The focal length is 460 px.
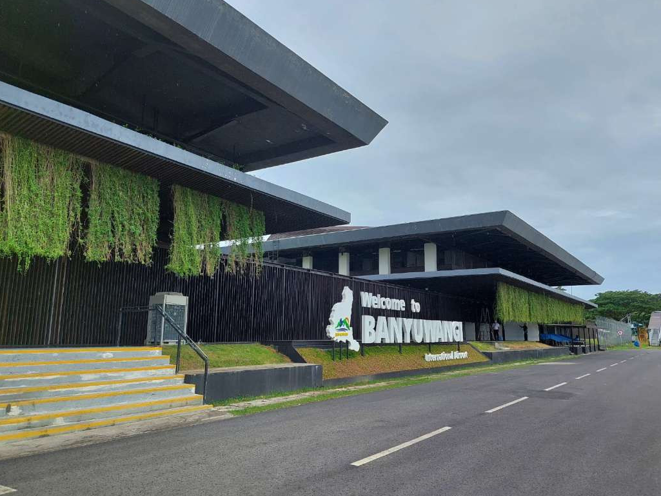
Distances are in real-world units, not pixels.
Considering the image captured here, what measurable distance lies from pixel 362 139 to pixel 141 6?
8.72 meters

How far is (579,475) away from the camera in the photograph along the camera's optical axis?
225 inches

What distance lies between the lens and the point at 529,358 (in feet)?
116

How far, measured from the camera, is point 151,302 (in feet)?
48.9

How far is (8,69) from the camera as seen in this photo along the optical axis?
1290cm

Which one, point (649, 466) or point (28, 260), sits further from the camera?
point (28, 260)

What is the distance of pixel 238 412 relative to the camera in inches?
404

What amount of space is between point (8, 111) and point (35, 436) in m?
5.88

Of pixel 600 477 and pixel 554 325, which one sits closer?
pixel 600 477

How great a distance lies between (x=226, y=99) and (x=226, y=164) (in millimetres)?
4441

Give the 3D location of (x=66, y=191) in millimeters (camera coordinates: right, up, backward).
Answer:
(-6045, 1301, -10494)

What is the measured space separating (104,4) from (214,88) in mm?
4137

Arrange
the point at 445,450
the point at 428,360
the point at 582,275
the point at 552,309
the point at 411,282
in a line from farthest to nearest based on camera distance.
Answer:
the point at 582,275 → the point at 552,309 → the point at 411,282 → the point at 428,360 → the point at 445,450

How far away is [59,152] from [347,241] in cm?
2450

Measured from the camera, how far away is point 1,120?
8966 mm

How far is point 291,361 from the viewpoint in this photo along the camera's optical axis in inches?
645

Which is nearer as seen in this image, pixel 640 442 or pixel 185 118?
pixel 640 442

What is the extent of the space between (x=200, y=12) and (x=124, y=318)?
978 centimetres

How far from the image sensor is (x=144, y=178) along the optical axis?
12236 millimetres

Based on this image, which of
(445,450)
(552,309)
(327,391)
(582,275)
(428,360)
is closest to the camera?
(445,450)

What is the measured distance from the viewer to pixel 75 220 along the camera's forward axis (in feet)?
40.8

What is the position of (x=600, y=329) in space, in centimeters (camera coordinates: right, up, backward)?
(3936, -1196, -6611)

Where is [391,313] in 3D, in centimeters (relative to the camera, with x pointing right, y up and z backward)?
(321, -345, -2409)
